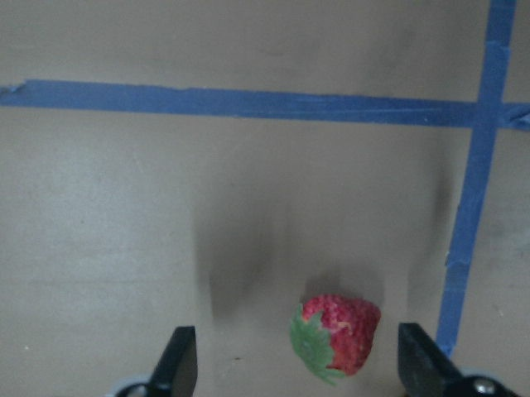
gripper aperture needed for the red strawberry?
about 3.1 cm
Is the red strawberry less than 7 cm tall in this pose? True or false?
true
